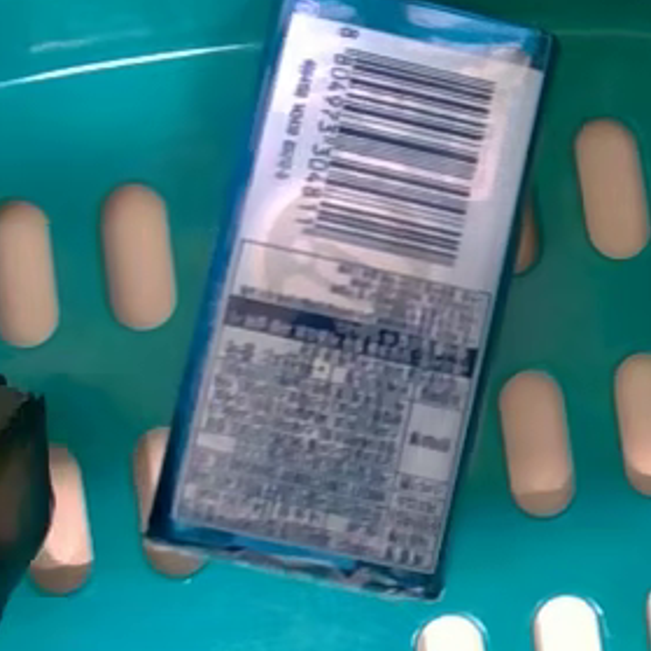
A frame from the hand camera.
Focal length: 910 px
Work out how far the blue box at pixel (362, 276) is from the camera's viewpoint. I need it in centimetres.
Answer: 11.8 centimetres
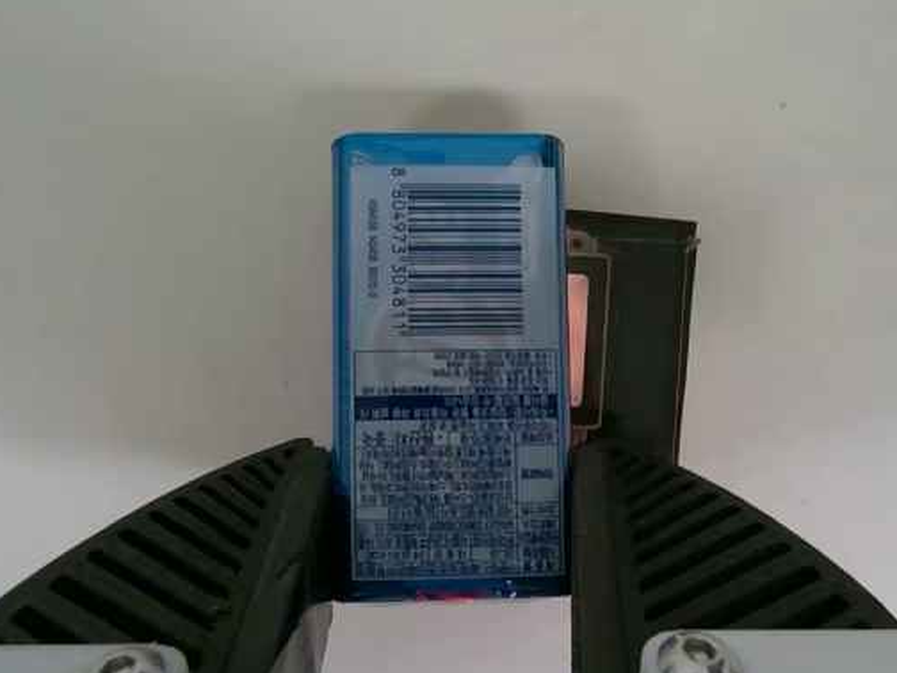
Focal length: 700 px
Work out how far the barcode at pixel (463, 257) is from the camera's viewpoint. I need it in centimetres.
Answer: 11.5 centimetres
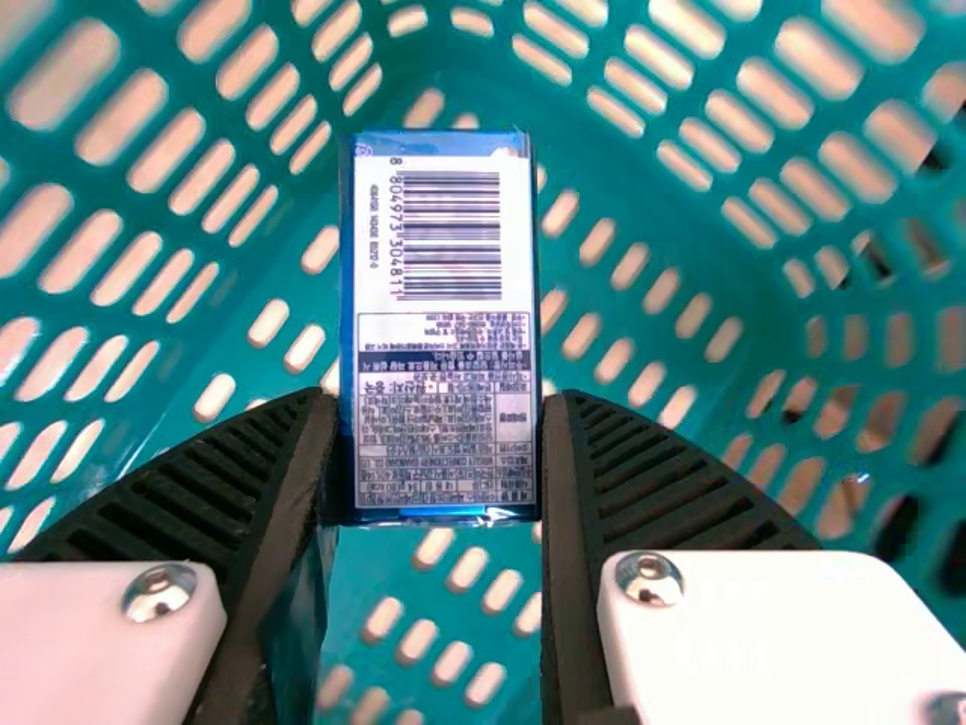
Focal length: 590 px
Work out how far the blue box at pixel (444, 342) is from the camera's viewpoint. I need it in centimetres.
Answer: 11.7 centimetres
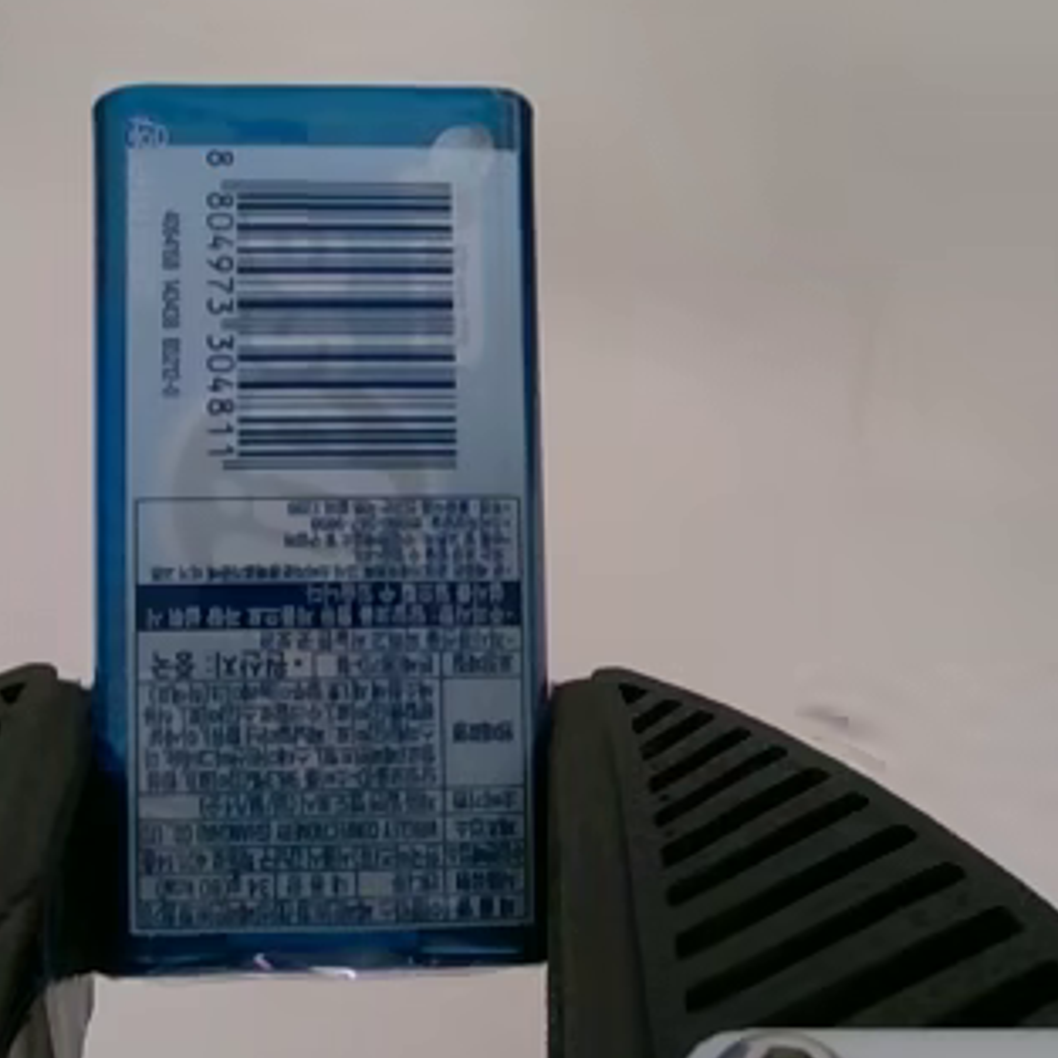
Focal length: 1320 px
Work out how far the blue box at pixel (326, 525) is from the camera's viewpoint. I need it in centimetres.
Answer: 11.7 centimetres
